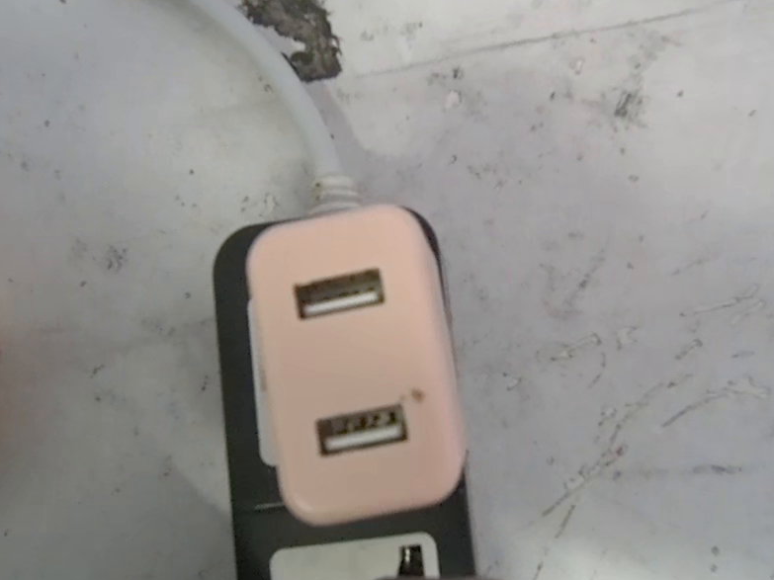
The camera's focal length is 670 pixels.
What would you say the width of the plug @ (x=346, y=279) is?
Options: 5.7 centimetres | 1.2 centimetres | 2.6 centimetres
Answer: 2.6 centimetres
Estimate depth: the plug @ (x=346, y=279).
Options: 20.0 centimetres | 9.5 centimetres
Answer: 9.5 centimetres
